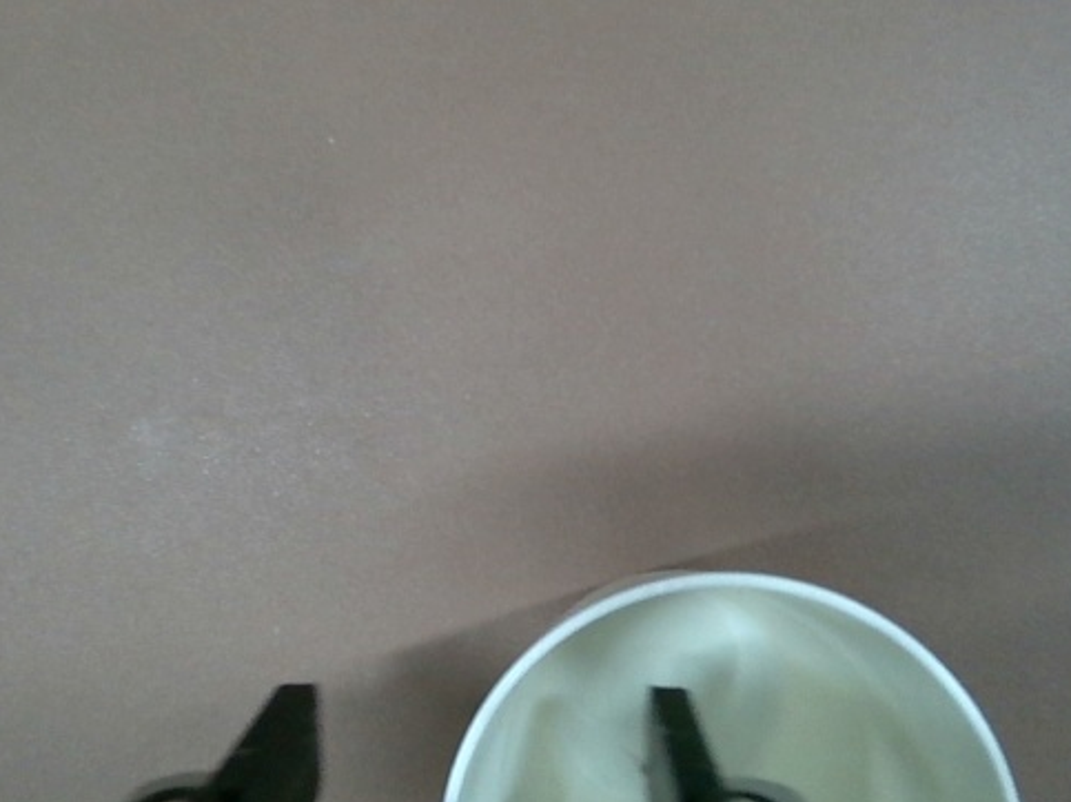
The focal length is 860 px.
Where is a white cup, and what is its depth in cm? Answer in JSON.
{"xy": [821, 701], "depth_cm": 17.1}
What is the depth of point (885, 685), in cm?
15.7
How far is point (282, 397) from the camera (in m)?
0.199
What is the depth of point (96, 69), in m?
0.204
